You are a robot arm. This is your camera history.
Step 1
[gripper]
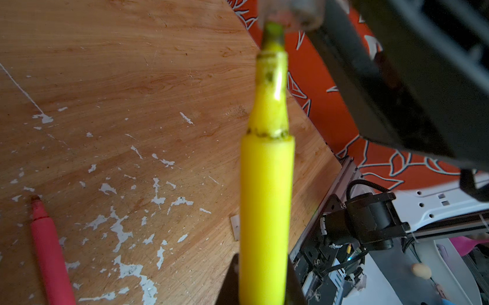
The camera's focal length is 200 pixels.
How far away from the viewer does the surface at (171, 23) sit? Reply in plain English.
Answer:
The image puts the surface at (171, 23) at a depth of 45.2 cm.
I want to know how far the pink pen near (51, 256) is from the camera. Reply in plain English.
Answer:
Seen from the camera, the pink pen near (51, 256) lies at a depth of 19.7 cm.
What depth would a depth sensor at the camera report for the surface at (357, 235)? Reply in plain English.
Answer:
The distance from the camera to the surface at (357, 235) comes out to 35.2 cm.
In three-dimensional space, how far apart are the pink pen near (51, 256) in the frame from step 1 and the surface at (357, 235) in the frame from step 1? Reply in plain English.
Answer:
The distance from the pink pen near (51, 256) in the frame from step 1 to the surface at (357, 235) in the frame from step 1 is 42.2 cm.
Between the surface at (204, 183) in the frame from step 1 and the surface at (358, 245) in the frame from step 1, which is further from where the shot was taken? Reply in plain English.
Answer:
Between the surface at (358, 245) in the frame from step 1 and the surface at (204, 183) in the frame from step 1, the one lying at greater depth is the surface at (358, 245) in the frame from step 1.
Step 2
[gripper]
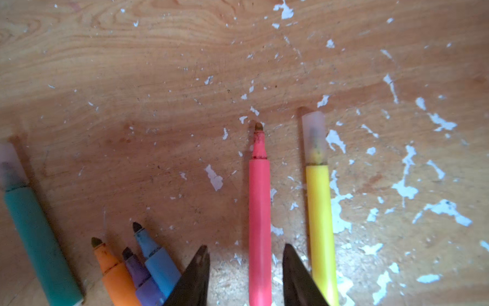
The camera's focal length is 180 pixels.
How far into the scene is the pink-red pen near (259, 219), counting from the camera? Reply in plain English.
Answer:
Looking through the camera, the pink-red pen near (259, 219) is about 12.9 cm away.
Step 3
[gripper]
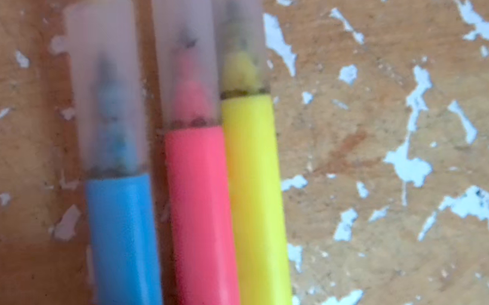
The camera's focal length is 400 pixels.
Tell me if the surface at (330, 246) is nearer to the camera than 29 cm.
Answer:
Yes.
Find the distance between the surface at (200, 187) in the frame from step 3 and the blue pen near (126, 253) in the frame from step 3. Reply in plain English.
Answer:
The 3D distance between the surface at (200, 187) in the frame from step 3 and the blue pen near (126, 253) in the frame from step 3 comes to 2.4 cm.
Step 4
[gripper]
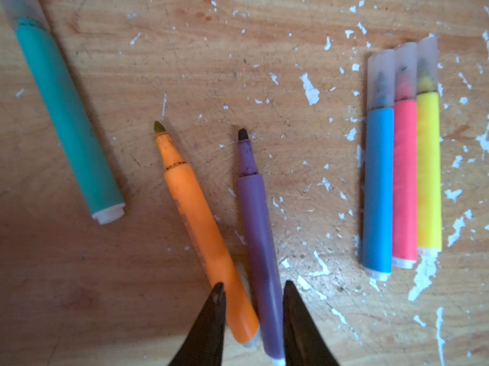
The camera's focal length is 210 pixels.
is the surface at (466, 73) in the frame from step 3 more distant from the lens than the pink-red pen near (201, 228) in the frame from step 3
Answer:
Yes.
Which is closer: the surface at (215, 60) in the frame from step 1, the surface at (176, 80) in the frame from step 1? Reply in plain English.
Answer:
Out of the surface at (215, 60) in the frame from step 1 and the surface at (176, 80) in the frame from step 1, closest to the camera is the surface at (176, 80) in the frame from step 1.
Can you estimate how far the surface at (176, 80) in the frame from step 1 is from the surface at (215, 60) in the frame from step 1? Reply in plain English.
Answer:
As the crow flies, the surface at (215, 60) in the frame from step 1 to the surface at (176, 80) in the frame from step 1 is 13.5 cm.
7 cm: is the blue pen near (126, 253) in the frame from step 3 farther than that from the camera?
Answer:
Yes.
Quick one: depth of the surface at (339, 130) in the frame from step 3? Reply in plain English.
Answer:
Looking through the camera, the surface at (339, 130) in the frame from step 3 is about 13.8 cm away.
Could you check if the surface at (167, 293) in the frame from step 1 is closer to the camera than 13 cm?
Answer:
No.
